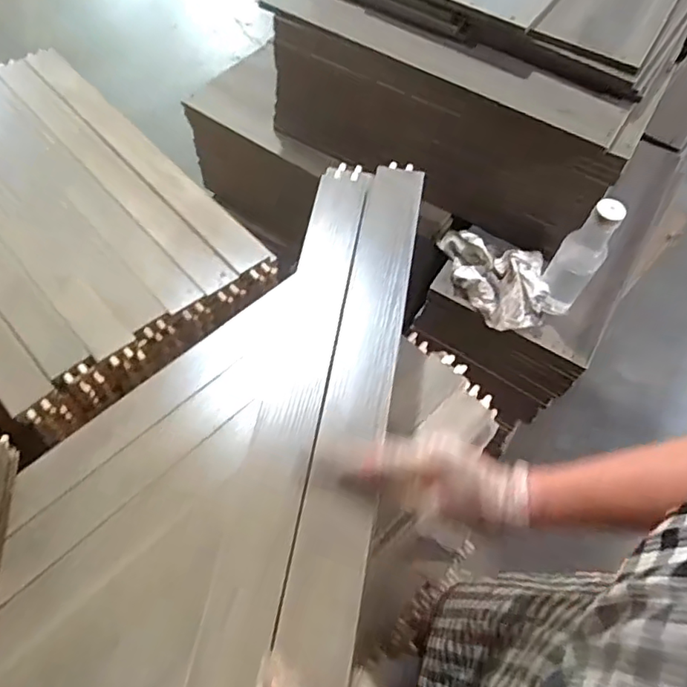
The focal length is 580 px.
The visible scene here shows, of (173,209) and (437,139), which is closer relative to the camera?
(173,209)

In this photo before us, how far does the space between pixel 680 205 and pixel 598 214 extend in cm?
112.9

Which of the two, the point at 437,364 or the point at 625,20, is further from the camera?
the point at 625,20

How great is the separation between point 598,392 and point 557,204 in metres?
0.61

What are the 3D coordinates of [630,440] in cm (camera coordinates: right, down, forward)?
(66.0, 22.3, 133.7)

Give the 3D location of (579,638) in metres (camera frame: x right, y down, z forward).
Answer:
(0.130, 0.163, 0.318)

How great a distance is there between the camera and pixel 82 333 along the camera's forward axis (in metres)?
0.74

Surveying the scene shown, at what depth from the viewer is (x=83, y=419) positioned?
749 mm

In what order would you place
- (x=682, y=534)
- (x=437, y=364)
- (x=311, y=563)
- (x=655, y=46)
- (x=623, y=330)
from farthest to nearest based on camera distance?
(x=623, y=330), (x=655, y=46), (x=437, y=364), (x=311, y=563), (x=682, y=534)

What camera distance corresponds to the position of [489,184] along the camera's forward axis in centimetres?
96.1

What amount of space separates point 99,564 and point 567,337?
71.9 centimetres

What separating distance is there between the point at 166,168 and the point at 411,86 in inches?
15.49

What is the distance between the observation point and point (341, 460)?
46.8cm

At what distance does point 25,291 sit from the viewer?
772mm

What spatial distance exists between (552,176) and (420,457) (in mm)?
591

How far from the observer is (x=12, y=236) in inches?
32.16

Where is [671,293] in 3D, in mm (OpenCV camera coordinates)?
(916, -139, 1634)

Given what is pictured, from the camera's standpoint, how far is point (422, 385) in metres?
0.74

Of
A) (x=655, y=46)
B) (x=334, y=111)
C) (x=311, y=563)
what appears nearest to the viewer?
(x=311, y=563)

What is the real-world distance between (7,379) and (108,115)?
0.47m

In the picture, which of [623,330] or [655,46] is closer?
[655,46]

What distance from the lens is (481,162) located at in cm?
93.2

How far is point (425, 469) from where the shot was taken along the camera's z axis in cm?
45.5
